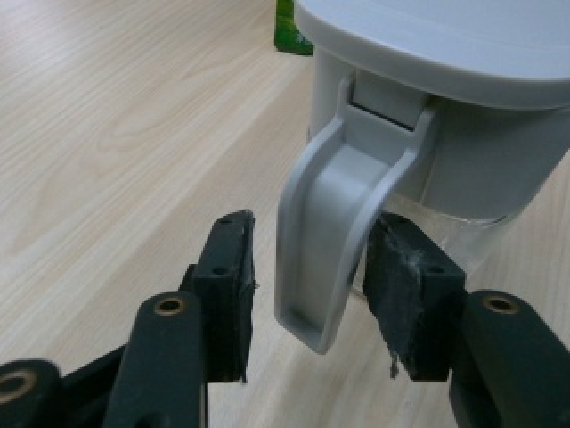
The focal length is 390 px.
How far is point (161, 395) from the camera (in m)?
0.051
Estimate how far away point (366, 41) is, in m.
0.088
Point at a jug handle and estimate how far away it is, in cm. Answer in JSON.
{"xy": [364, 150], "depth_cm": 10.8}
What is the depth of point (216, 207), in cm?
19.8
